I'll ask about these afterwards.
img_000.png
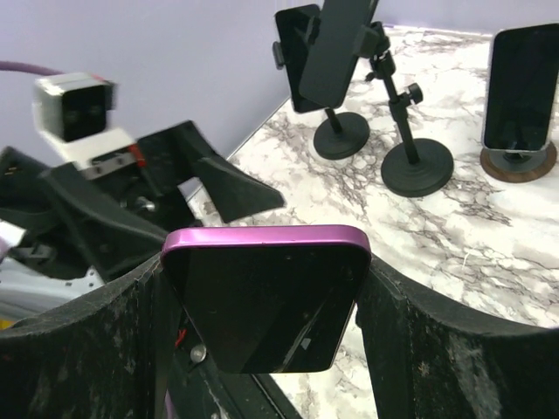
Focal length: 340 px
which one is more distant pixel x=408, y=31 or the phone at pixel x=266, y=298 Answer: pixel x=408, y=31
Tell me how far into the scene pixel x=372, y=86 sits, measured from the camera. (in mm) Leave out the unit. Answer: 718
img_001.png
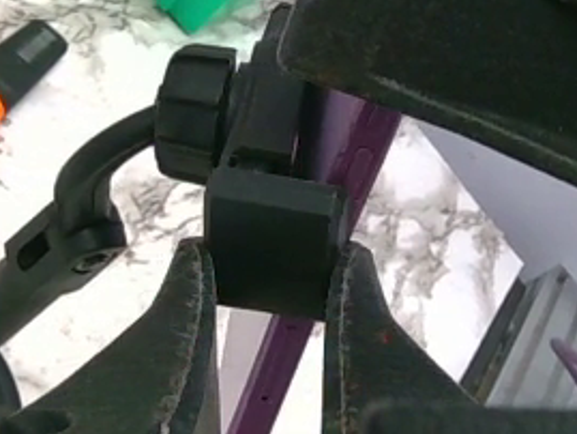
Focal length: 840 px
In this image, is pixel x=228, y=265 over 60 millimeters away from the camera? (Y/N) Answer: Y.
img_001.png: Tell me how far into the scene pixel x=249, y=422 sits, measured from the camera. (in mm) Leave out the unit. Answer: 176
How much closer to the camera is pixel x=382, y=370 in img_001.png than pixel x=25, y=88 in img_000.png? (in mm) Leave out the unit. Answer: 473
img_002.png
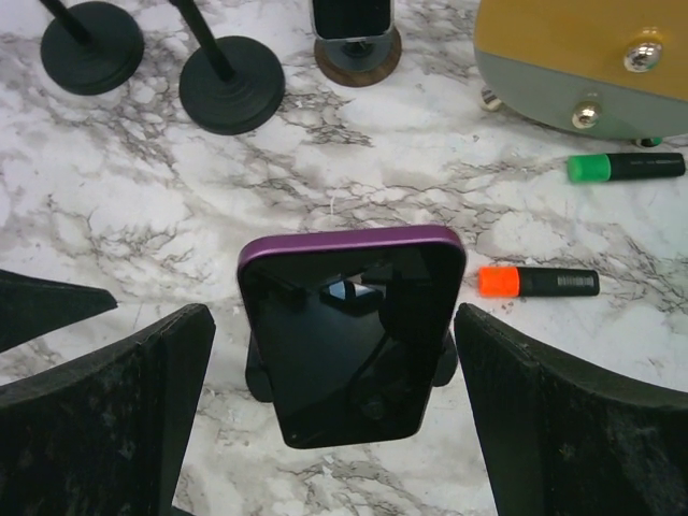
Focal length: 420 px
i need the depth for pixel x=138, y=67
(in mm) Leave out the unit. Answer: 465
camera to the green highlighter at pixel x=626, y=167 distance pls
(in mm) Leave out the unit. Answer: 391
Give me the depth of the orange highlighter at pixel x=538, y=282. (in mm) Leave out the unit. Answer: 372
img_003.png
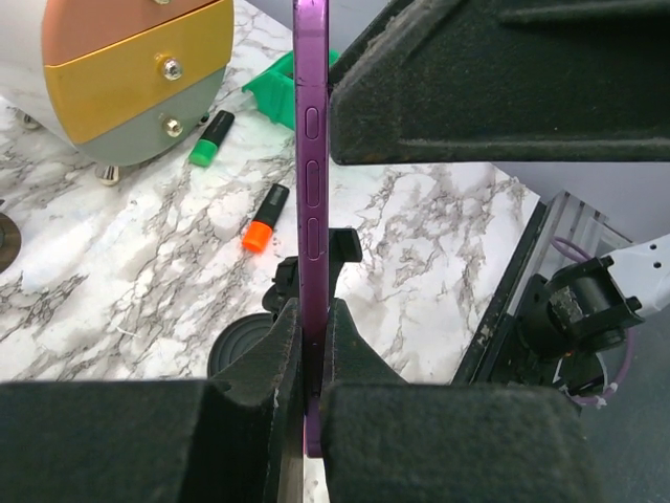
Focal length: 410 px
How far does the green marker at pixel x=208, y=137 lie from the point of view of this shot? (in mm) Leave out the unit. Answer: 538
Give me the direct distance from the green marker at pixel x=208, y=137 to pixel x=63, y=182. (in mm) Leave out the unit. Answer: 177
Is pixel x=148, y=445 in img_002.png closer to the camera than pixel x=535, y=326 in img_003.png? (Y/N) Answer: Y.
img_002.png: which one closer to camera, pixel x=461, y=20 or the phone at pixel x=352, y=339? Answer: phone at pixel x=352, y=339
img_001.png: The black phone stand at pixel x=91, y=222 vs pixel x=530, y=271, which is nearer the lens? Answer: black phone stand at pixel x=91, y=222
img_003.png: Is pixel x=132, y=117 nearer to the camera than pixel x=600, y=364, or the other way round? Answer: pixel x=132, y=117
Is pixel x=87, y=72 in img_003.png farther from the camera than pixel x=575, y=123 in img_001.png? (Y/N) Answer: Y.
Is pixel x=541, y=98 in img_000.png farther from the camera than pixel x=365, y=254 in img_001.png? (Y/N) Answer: Y.
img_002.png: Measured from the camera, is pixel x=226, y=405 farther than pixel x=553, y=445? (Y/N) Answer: Y.
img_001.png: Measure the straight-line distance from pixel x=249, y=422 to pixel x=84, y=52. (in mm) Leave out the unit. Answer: 340
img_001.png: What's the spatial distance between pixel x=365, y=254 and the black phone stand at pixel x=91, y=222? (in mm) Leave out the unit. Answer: 76
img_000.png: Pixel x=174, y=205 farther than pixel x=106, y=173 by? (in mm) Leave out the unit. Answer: 48
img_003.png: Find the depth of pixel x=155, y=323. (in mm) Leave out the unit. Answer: 412
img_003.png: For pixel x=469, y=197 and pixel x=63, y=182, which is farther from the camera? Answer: pixel x=469, y=197
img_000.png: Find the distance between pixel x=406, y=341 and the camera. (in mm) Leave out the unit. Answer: 84
